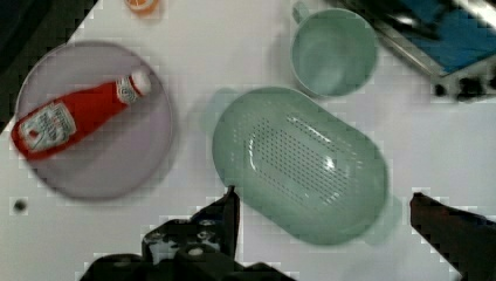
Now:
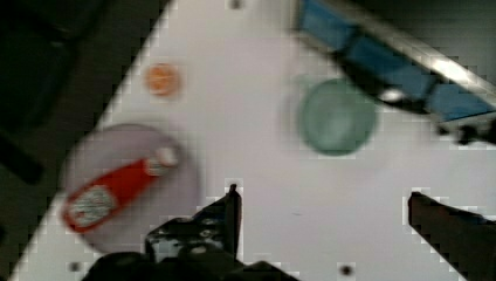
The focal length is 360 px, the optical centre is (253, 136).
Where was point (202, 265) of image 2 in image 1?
on the gripper
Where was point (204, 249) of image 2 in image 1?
on the gripper
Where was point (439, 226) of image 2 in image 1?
on the gripper
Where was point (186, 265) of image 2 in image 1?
on the gripper
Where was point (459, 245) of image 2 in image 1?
on the gripper
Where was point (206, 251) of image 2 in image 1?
on the gripper
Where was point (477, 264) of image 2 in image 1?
on the gripper
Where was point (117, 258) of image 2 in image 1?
on the gripper
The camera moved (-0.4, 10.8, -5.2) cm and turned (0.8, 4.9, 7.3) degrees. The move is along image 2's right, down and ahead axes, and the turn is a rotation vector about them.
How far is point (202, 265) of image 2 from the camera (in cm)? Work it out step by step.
Match in image 1: it moves with the camera, so can't triangulate
Depth by eye ≈ 9.5 cm
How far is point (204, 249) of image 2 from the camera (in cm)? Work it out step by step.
Match in image 1: it moves with the camera, so can't triangulate
Depth by eye ≈ 10.2 cm
